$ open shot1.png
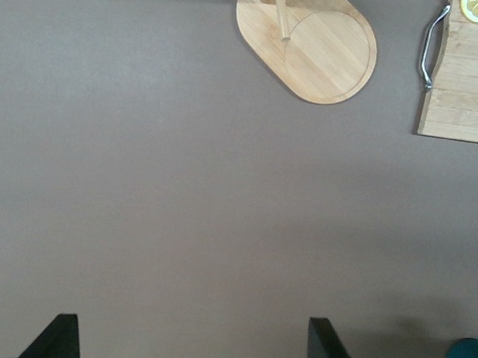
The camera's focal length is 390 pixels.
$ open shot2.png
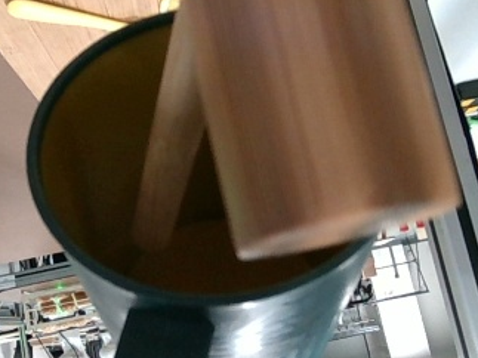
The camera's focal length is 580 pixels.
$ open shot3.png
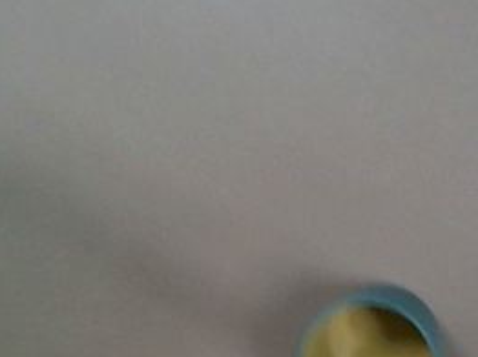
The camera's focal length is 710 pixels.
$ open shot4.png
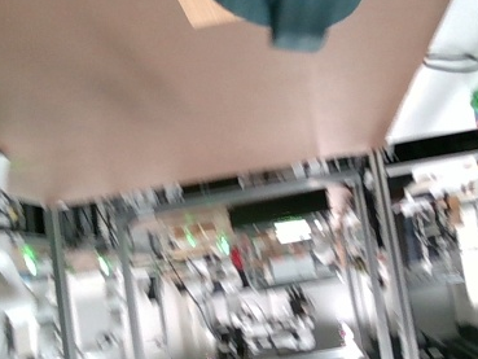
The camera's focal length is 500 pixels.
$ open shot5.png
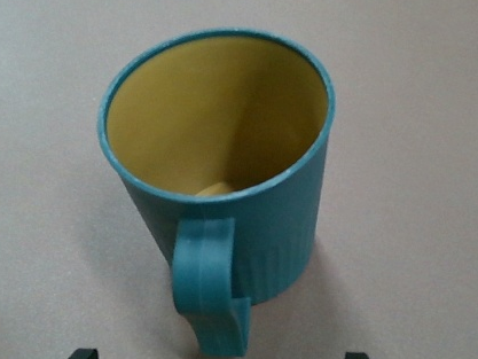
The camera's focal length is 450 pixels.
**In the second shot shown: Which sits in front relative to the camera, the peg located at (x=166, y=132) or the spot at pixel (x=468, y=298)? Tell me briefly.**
Pretty sure it's the peg located at (x=166, y=132).

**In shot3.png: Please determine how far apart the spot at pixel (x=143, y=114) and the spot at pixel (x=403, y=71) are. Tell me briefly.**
I get 18.6 centimeters.

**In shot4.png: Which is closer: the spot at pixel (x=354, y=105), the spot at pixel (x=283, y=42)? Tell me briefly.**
The spot at pixel (x=283, y=42) is nearer.

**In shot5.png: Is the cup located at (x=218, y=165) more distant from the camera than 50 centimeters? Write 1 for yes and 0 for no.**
0

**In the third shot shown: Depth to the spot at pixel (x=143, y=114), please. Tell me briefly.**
Looks like 52.5 centimeters.

